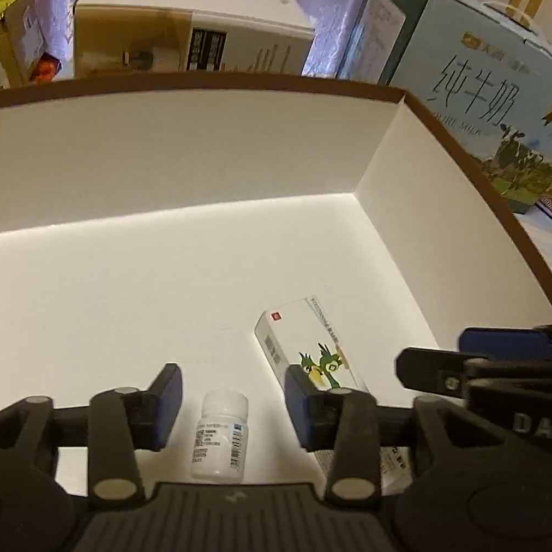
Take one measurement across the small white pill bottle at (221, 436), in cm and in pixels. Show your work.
True size: about 2.8 cm
Edge pixels: (195, 433), (248, 440)
Size in pixels = sqrt((248 - 195)^2 + (440 - 433)^2) = 53 px
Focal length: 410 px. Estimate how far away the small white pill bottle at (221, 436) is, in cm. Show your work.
Depth = focal length * true size / size in pixels = 410 * 2.8 / 53 = 21.7 cm
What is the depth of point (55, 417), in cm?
8.9
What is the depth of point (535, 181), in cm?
37.3
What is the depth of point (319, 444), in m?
0.098
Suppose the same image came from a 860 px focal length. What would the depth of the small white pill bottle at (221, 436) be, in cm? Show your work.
Depth = focal length * true size / size in pixels = 860 * 2.8 / 53 = 45.4 cm
